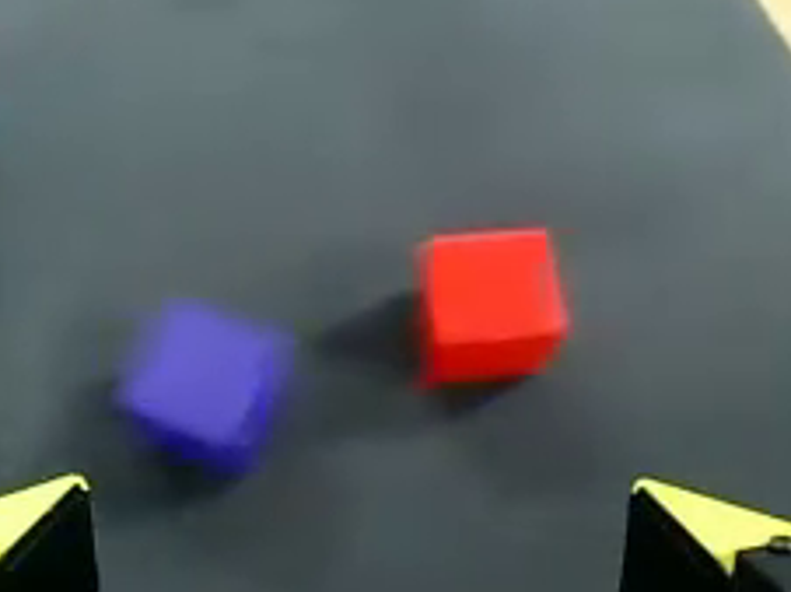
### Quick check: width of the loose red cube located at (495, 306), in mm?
around 36 mm

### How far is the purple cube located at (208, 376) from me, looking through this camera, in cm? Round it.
around 17 cm

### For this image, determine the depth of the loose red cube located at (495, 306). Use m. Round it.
around 0.18 m

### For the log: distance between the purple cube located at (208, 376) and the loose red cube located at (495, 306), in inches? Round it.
around 3 in

